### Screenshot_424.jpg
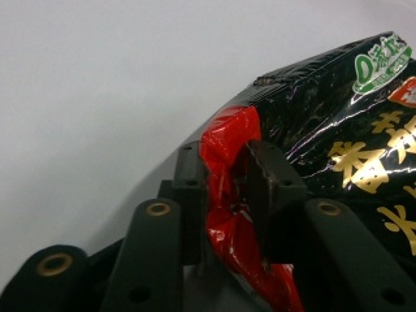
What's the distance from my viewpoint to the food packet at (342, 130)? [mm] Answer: approx. 103 mm
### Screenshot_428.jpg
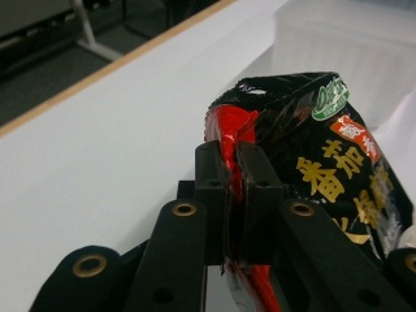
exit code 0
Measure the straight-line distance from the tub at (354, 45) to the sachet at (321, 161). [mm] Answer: approx. 167 mm
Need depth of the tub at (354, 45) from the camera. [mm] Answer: approx. 247 mm
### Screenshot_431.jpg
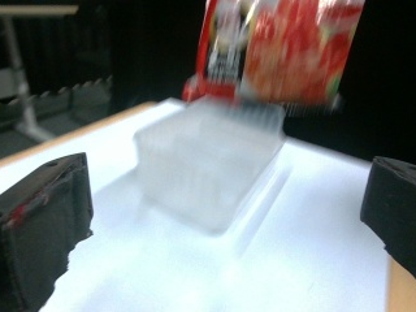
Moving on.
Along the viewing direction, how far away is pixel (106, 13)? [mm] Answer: approx. 1420 mm
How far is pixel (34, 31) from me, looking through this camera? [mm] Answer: approx. 1996 mm
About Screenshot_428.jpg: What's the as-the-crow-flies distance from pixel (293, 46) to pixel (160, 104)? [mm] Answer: approx. 160 mm
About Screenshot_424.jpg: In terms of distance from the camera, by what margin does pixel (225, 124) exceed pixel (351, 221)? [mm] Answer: approx. 21 mm
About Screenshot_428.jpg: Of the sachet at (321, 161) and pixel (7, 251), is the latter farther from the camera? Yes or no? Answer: yes
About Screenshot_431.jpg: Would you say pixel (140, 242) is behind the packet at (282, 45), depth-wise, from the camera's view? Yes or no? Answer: yes
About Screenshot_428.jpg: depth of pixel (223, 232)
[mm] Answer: approx. 82 mm
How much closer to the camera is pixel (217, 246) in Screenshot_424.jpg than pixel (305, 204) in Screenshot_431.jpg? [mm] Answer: 325 mm
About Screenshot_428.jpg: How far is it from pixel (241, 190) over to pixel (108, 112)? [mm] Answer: approx. 284 mm
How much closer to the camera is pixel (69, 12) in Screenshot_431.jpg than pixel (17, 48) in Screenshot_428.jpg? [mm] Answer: 628 mm
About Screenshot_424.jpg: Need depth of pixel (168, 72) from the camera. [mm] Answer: approx. 143 mm
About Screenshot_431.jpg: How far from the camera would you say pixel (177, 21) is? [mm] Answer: approx. 1393 mm
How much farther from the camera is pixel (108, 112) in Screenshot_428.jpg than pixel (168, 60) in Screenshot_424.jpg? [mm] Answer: 184 mm
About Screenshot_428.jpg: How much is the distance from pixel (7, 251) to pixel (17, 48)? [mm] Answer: approx. 2045 mm
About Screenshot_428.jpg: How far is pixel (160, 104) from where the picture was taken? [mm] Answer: approx. 339 mm
